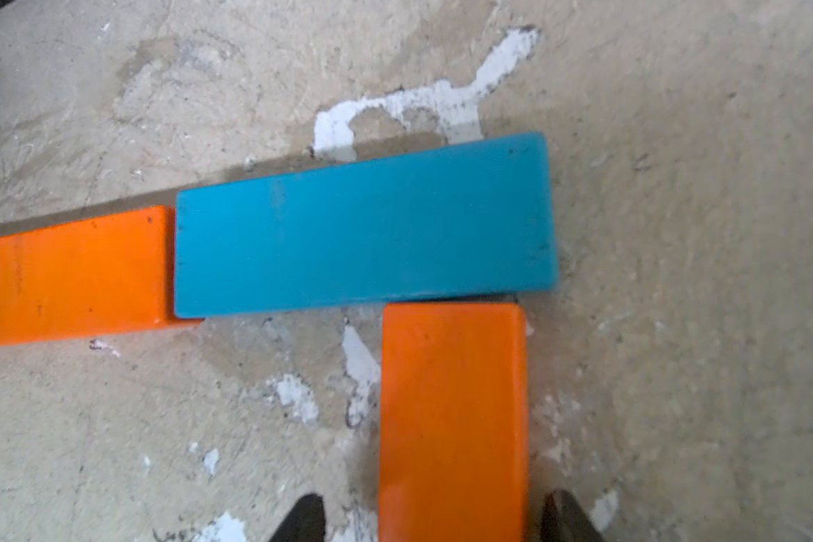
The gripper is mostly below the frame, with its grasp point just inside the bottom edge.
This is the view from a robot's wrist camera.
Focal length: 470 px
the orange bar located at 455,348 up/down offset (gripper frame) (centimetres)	3.1 up
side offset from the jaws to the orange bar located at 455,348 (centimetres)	0.4 to the right
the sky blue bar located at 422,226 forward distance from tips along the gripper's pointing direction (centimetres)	2.7
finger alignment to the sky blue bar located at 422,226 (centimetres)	0.2 to the left, 4.9 up
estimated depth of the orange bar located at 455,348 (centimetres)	9.2
